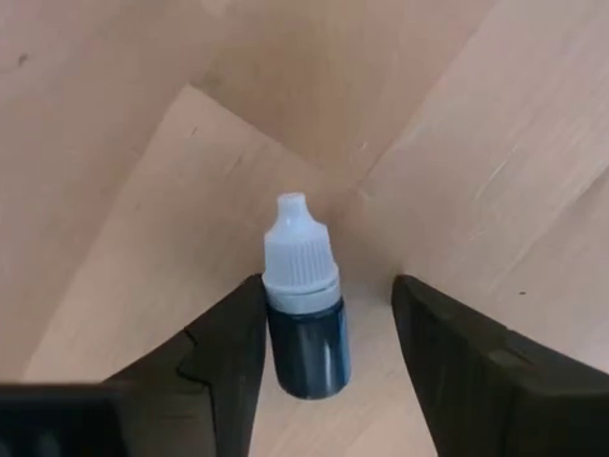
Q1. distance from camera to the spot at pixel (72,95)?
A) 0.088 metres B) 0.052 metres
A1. A

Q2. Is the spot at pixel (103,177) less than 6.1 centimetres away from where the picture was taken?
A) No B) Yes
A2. A

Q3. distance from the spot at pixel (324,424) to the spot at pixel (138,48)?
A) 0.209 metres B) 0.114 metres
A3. B

